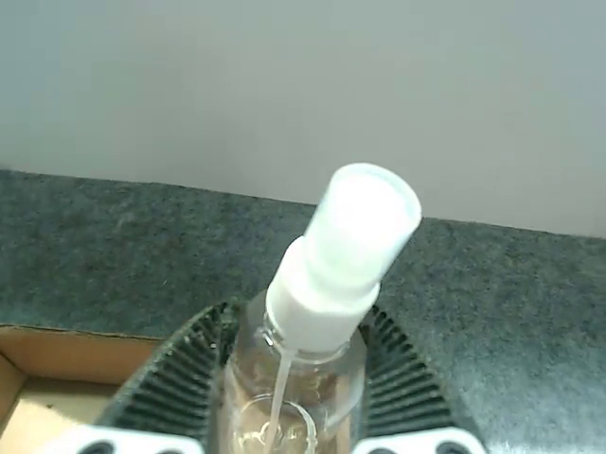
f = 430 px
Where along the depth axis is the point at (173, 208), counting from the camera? about 27.9cm
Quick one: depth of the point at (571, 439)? about 20.8cm
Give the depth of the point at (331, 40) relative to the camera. about 21.1cm
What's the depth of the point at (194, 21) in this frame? about 20.8cm
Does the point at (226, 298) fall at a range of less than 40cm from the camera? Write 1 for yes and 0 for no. 1
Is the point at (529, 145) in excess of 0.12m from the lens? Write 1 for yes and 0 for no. 1
